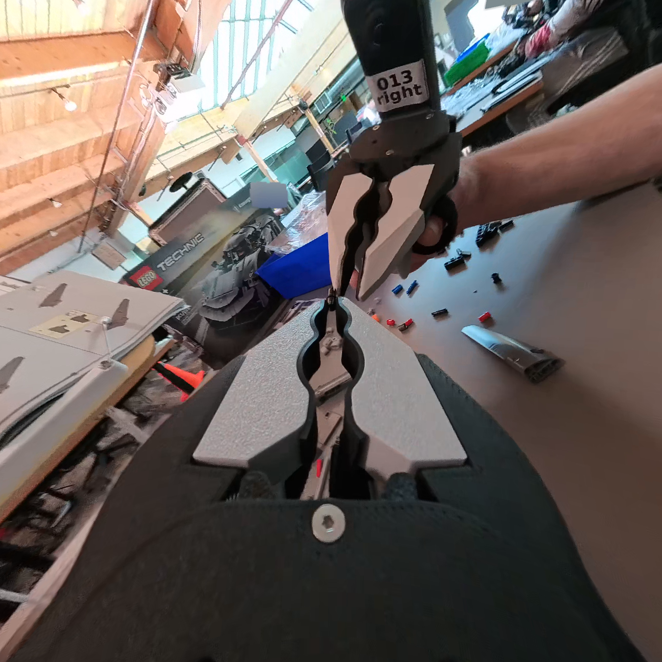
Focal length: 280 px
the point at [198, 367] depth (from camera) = 3.72 metres.
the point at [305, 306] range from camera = 0.58 metres.
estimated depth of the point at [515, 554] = 0.05 metres.
